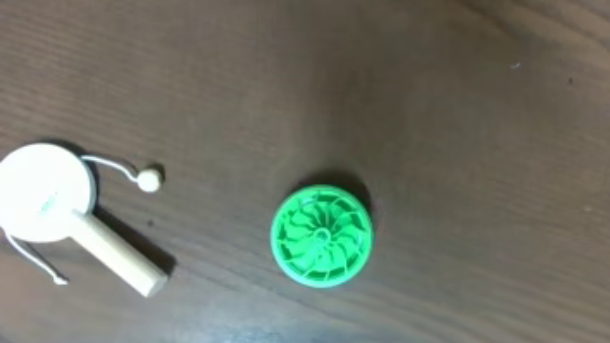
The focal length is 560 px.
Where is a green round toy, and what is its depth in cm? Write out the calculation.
Position in the image: (323, 235)
Opposite edges: (271, 236), (373, 236)
Size in the image = 373 − 271 = 102 px
True size ≈ 5.1 cm
Depth = focal length × true size ÷ size in the image = 560 × 5.1 ÷ 102 = 28.0 cm
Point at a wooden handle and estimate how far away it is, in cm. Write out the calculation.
Position in the image: (93, 235)
Opposite edges: (76, 220), (158, 288)
Size in the image = √((158 − 76)² + (288 − 220)²) = 107 px
True size ≈ 5.4 cm
Depth = focal length × true size ÷ size in the image = 560 × 5.4 ÷ 107 = 28.3 cm
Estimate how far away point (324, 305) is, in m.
0.31
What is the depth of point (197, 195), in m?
0.30
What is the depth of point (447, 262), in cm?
31.7
